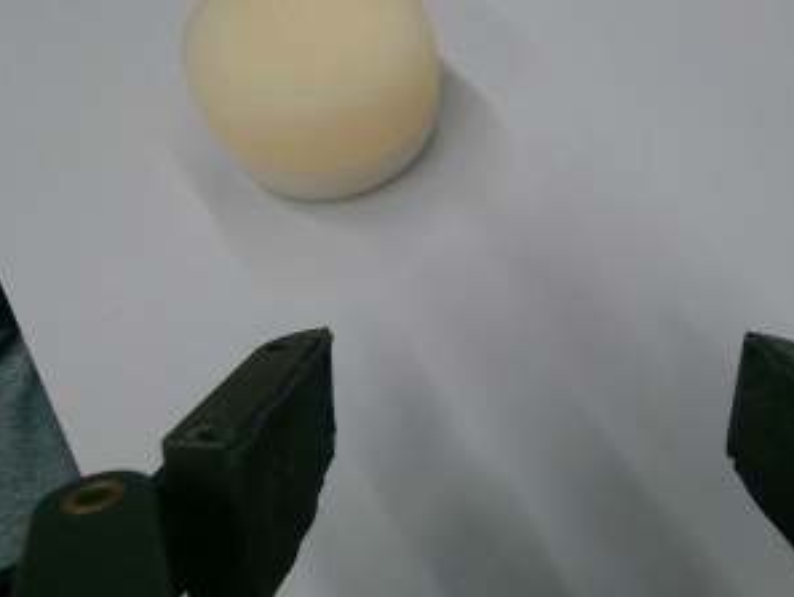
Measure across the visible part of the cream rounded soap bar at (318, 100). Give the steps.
Physical span ≈ 6.1 cm
Edges: (196, 100), (437, 100)
Span in the image = 437 - 196 = 241 px
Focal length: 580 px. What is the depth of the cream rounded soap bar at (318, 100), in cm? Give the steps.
Distance = focal length * physical span / span in the image = 580 * 6.1 / 241 = 14.7 cm
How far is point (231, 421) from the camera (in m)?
0.069
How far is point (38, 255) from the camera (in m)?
0.162
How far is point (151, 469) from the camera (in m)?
0.134
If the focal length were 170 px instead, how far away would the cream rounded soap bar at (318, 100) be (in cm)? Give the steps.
Distance = focal length * physical span / span in the image = 170 * 6.1 / 241 = 4.3 cm
